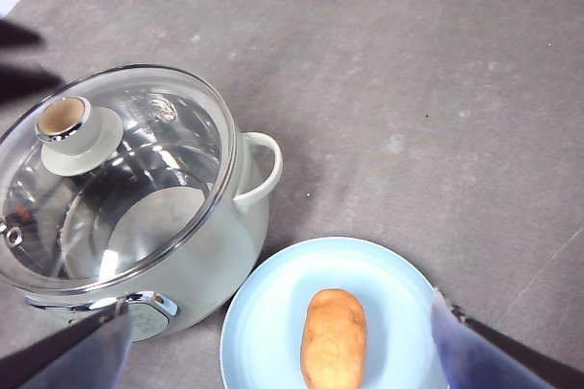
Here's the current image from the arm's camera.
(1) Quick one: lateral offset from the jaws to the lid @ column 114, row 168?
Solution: Left: 187 millimeters
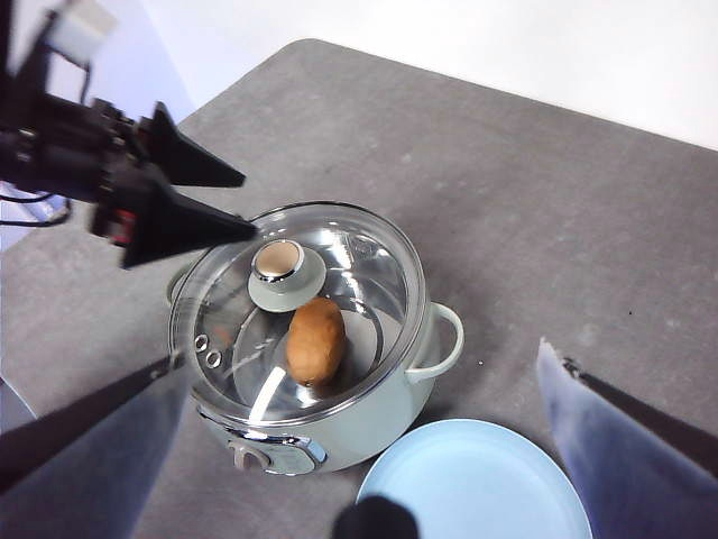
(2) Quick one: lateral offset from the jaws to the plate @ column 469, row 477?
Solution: Right: 95 millimeters
